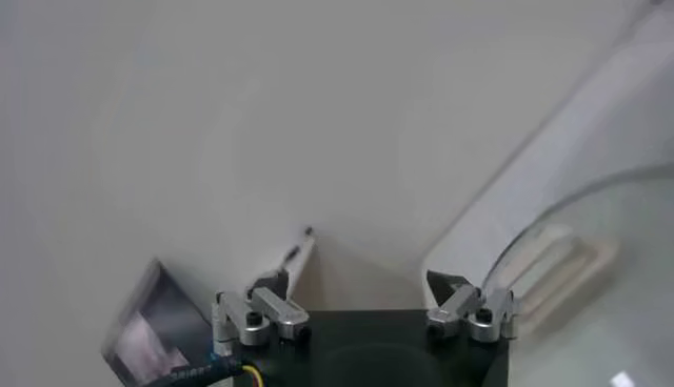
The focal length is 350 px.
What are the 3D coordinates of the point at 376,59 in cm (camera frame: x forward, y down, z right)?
(59.8, -23.8, 6.3)

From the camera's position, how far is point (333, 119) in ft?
2.106

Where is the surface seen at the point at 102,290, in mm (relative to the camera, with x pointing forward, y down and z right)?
(871, 239, -605)

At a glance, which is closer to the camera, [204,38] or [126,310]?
[204,38]

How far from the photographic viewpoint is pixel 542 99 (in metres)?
0.579

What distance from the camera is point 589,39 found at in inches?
21.35

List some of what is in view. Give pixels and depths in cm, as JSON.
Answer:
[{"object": "lid", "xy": [590, 273], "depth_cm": 30.7}]

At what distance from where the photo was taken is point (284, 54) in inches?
24.32

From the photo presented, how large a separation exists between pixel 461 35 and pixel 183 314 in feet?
2.655

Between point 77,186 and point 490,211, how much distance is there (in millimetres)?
866

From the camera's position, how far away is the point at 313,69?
62.0 centimetres

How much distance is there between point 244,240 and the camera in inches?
29.76

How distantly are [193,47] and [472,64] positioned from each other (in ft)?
1.643

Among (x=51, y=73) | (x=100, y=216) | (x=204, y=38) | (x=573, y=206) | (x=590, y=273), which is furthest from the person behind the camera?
(x=100, y=216)

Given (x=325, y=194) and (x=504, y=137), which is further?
(x=325, y=194)

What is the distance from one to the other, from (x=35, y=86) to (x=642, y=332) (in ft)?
3.320

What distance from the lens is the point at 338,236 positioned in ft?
2.348

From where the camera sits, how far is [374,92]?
616mm
